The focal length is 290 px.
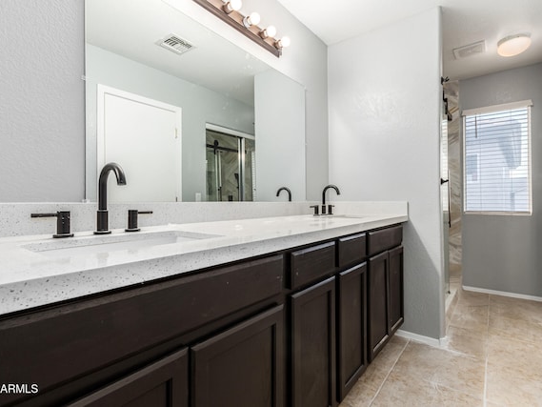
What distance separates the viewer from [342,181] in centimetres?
260

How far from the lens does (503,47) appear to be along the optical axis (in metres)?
2.51

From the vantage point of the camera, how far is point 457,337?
2227mm

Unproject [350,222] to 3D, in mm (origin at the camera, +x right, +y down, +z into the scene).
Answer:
(403, 97, 1492)

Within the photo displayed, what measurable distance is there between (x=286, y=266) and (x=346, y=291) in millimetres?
495

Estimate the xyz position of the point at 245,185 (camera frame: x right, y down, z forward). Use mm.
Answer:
(-161, -114, 1852)

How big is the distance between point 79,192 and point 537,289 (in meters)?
4.10

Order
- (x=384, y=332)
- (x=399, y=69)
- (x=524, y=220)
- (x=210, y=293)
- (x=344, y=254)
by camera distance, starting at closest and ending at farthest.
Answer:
(x=210, y=293) → (x=344, y=254) → (x=384, y=332) → (x=399, y=69) → (x=524, y=220)

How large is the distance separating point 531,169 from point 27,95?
4098mm

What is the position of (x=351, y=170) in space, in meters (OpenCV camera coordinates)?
(0.70, -0.29, 2.54)

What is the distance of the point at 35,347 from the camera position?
17.6 inches

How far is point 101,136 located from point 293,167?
4.54 feet

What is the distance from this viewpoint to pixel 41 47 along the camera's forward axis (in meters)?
1.04

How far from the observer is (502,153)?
322cm

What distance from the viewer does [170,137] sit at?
1432 millimetres

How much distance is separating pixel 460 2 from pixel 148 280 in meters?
2.69

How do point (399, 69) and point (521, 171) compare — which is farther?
point (521, 171)

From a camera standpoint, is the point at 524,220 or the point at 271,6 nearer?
the point at 271,6

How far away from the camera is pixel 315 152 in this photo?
2.50 metres

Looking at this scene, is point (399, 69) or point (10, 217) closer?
point (10, 217)

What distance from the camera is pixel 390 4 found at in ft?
6.89

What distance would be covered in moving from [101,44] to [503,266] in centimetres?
405

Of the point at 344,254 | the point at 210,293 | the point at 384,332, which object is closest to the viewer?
the point at 210,293
